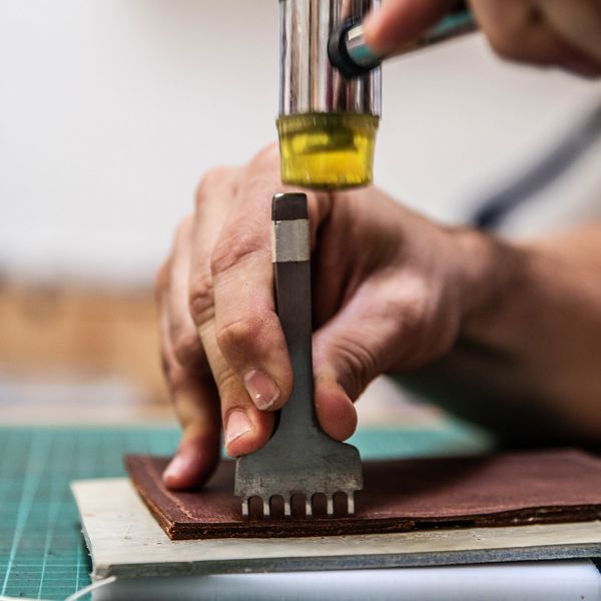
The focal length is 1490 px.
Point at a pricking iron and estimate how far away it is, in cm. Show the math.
Position in the image: (298, 425)
Opposite edges: (289, 193), (302, 515)
Apparent size = √((302 - 289)² + (515 - 193)²) = 322 px
Real size ≈ 10.3 cm
Depth = focal length × real size / apparent size = 1490 × 10.3 / 322 = 47.7 cm
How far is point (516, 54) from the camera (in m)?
0.485
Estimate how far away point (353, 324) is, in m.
0.534
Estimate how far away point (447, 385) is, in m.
0.699
